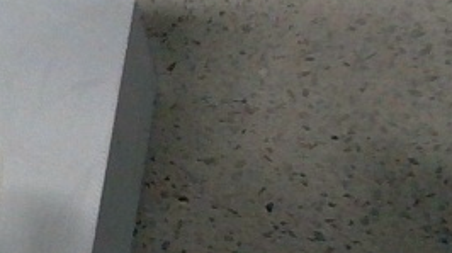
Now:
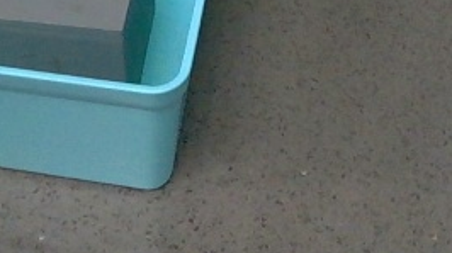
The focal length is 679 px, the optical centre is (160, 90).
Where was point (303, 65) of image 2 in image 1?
out of view
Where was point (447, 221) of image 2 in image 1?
out of view
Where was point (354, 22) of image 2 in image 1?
out of view
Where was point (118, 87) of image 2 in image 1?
out of view
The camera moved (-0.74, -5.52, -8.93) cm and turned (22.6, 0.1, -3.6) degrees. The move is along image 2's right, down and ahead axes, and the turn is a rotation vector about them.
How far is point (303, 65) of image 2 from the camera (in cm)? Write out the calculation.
Match in image 1: out of view, so can't triangulate
Depth by eye ≈ 39.3 cm
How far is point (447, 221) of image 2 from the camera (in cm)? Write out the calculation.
Match in image 1: out of view, so can't triangulate
Depth by eye ≈ 33.3 cm
